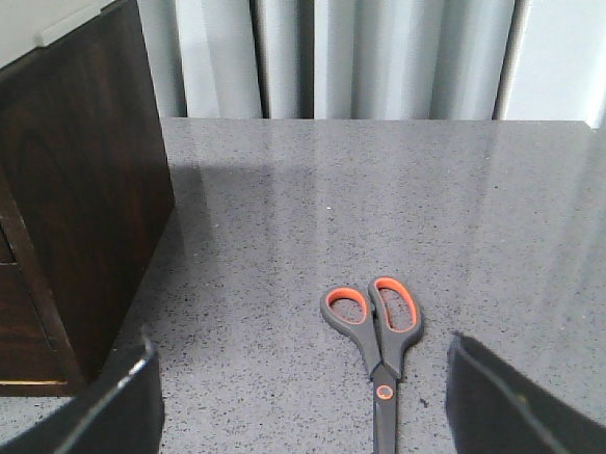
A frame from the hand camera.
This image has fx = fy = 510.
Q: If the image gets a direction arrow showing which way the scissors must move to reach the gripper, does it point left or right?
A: Left.
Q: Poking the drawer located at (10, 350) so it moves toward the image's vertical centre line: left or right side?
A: Left.
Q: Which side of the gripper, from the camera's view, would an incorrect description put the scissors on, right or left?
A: Left.
